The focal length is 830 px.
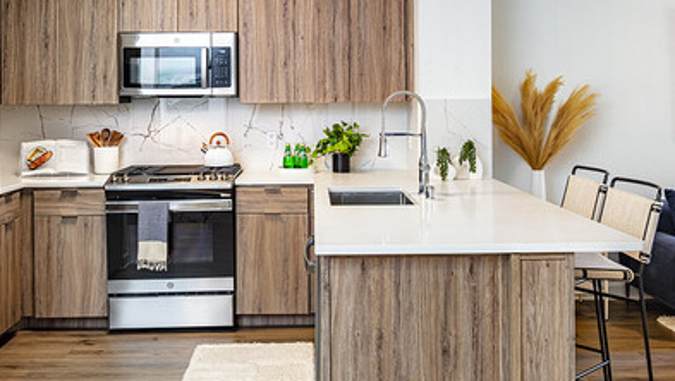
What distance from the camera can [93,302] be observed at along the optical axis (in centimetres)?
492

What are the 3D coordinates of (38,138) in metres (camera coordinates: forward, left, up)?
(5.46, 1.97, 0.34)

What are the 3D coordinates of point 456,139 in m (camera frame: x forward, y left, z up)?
(5.09, -0.72, 0.31)

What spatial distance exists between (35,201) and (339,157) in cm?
185

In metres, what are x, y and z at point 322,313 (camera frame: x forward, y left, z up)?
(2.60, 0.05, -0.38)

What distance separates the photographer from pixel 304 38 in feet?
16.9

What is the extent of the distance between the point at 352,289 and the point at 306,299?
8.01 ft

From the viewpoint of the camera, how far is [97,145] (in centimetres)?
534

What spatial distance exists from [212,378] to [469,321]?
5.85 feet

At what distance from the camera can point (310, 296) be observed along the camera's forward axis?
16.3 feet

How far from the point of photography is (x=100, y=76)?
510 cm

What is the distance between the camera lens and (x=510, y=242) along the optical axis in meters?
2.53

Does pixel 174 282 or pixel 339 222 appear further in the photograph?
pixel 174 282

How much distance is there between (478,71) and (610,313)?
1.74 m

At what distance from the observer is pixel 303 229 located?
16.2 ft

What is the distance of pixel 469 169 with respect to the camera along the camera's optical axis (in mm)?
4869

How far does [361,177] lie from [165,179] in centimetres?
114

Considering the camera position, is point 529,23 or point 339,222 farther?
point 529,23

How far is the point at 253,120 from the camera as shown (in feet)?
18.2

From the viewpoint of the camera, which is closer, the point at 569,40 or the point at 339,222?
the point at 339,222

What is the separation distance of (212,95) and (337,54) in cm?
82
